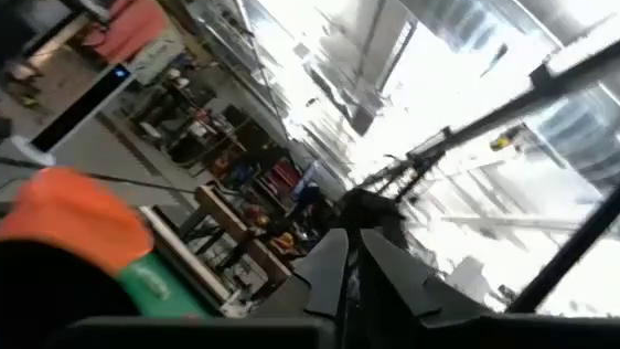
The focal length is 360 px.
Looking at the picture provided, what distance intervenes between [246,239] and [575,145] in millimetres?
2360

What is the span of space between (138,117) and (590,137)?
528.0 cm

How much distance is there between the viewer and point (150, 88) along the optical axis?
17.410 ft

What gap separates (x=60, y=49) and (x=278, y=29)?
2.863 metres

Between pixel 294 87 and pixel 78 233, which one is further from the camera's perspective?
pixel 294 87

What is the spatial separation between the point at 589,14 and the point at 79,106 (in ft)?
11.453

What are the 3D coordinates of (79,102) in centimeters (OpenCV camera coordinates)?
(-173.3, -54.4, 275.5)

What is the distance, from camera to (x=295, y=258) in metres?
2.039

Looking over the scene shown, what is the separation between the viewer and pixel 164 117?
5299 millimetres

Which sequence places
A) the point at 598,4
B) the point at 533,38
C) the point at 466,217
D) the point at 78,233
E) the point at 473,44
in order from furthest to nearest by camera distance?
the point at 466,217, the point at 473,44, the point at 533,38, the point at 598,4, the point at 78,233

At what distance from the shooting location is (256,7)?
5.605m

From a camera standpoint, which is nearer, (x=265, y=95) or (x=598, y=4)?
(x=598, y=4)

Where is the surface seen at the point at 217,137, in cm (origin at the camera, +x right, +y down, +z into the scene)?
(-135.0, -54.0, 532.9)

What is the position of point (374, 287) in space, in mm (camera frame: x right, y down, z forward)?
(15, 26, 81)

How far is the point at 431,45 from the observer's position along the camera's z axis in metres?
3.290

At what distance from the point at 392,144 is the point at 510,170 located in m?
1.578

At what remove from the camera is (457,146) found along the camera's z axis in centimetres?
292.4

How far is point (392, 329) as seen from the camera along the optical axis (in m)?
0.069

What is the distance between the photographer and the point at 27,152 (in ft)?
8.437

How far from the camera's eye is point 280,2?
512.3 cm

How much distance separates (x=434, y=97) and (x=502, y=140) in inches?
32.53

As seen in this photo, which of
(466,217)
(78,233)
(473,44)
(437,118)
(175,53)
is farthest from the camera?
(175,53)

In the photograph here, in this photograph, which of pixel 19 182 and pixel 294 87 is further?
pixel 294 87
